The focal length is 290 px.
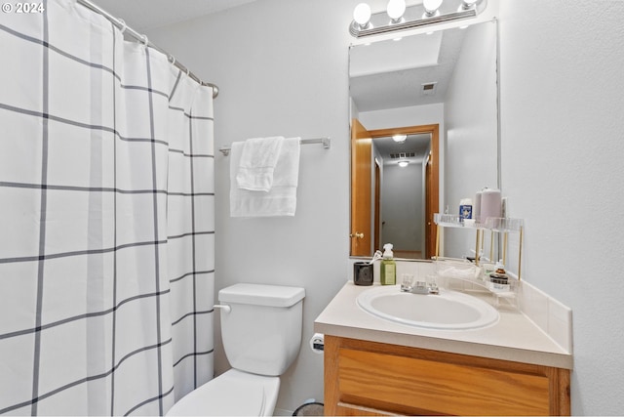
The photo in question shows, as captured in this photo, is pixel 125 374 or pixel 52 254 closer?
pixel 52 254

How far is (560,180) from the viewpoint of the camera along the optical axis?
739 mm

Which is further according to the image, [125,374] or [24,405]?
[125,374]

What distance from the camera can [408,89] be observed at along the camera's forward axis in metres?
1.40

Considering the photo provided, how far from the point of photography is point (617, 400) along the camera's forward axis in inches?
21.3

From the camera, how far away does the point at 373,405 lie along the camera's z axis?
0.86 metres

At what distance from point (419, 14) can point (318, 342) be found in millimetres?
1559

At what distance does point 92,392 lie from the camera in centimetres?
99

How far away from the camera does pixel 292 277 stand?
62.1 inches

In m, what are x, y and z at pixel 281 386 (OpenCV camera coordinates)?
(-0.17, 0.99, 1.59)

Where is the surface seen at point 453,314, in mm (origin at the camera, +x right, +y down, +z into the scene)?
(540, 404, 1090)

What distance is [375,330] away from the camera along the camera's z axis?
860 millimetres

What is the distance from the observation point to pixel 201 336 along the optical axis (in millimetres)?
1579

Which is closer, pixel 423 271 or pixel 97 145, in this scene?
pixel 97 145

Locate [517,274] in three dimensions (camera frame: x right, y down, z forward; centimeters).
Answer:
(73, 24, 102)

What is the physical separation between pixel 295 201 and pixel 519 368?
3.51 feet

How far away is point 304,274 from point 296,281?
60 mm

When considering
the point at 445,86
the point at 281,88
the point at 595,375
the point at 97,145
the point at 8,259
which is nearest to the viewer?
the point at 595,375

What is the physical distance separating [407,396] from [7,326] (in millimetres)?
1129

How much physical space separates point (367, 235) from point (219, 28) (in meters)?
1.51

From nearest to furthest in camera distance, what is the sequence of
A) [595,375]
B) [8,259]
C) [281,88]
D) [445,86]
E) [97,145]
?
[595,375] → [8,259] → [97,145] → [445,86] → [281,88]

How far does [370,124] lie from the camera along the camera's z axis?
1.46 metres

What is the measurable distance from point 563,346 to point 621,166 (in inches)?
18.6
